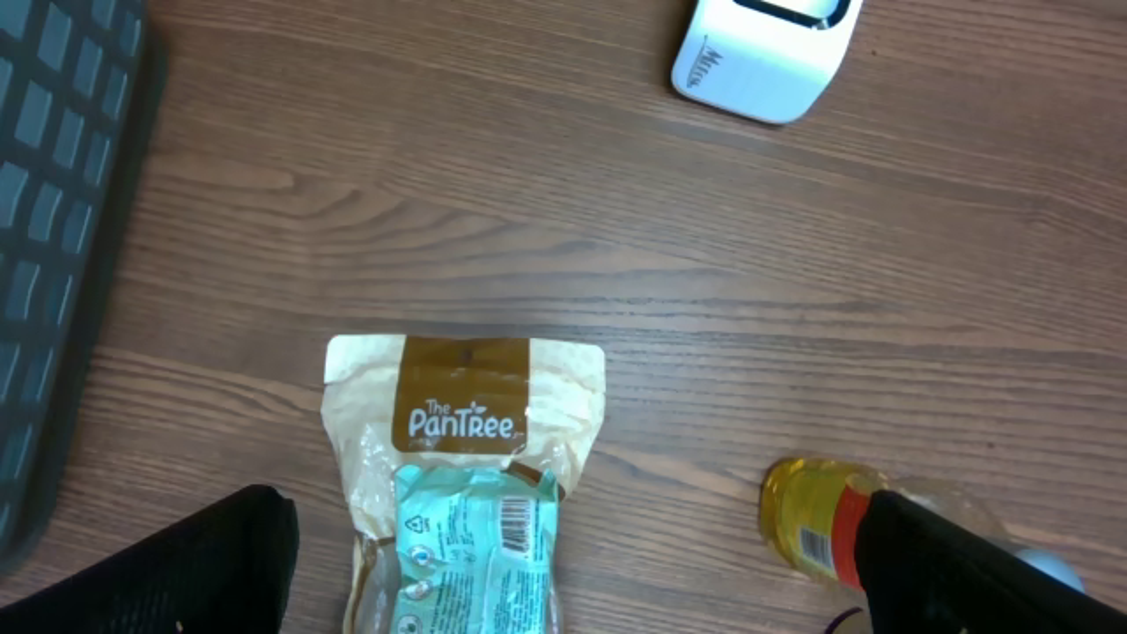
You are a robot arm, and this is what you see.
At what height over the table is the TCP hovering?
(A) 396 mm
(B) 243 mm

B

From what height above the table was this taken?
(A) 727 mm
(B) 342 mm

B

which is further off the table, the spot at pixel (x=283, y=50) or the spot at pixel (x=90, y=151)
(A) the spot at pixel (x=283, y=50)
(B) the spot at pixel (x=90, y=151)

B

